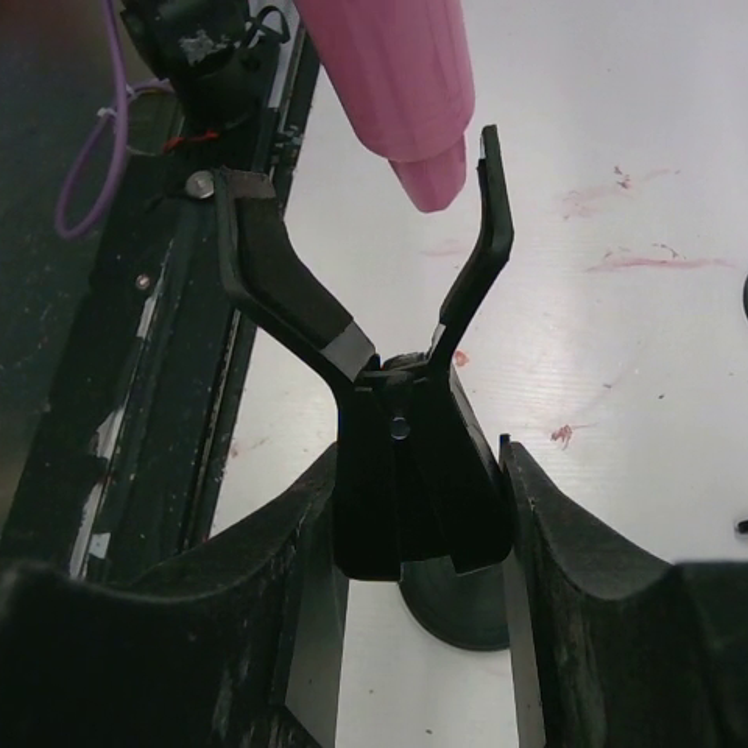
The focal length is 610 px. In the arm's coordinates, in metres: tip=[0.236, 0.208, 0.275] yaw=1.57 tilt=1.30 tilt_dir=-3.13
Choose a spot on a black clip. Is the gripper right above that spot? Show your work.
Black clip: at (416, 491)
Going straight down, the gripper lands at: (429, 458)
Error right in the picture ≈ -0.001 m
Error up in the picture ≈ -0.014 m
Picture right, in the arm's axes = (cos(yaw), sin(yaw)) = (cos(1.57), sin(1.57)) = (0.001, 1.000)
Picture up, in the arm's axes = (-sin(yaw), cos(yaw)) = (-1.000, 0.001)
Move = error right * picture right + error up * picture up = -0.001 * (0.001, 1.000) + (-0.014) * (-1.000, 0.001) = (0.014, -0.001) m
Target = tip + move = (0.236, 0.208) + (0.014, -0.001) = (0.250, 0.207) m
Distance to move = sqrt(0.014^2 + (-0.001)^2) = 0.014 m
Lined up (within 0.02 m)? 0.014 < 0.02, so yes
